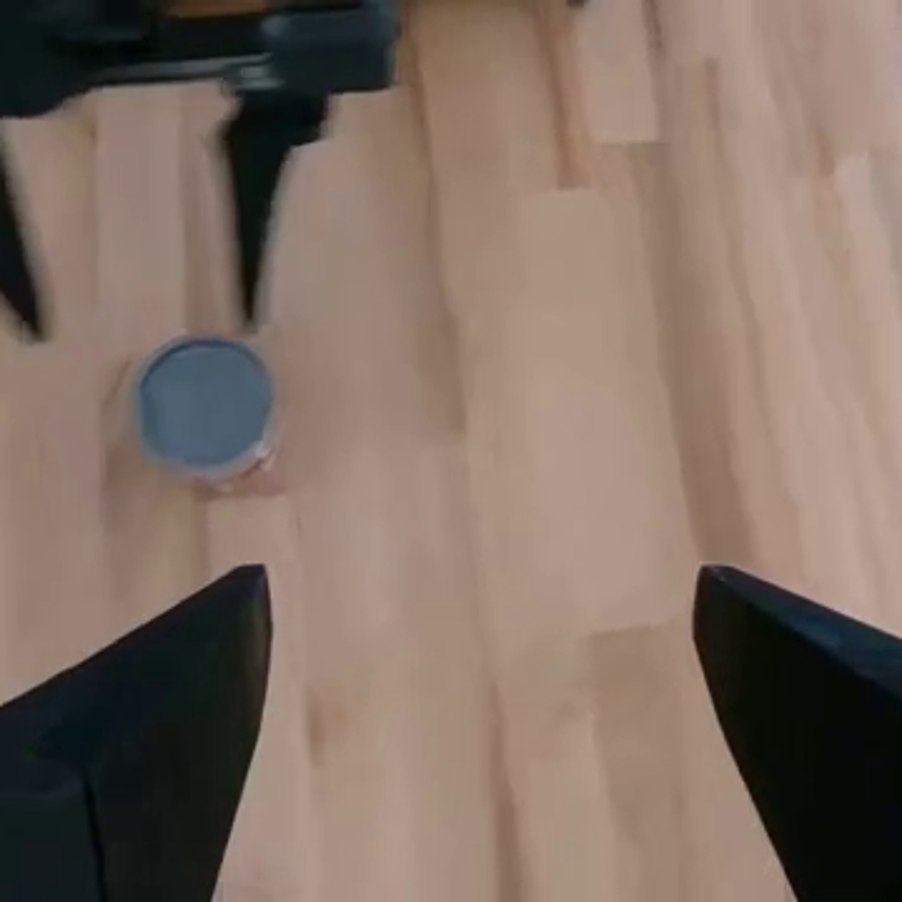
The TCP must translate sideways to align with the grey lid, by 106 millimetres to the left.
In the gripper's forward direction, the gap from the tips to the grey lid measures 258 millimetres.
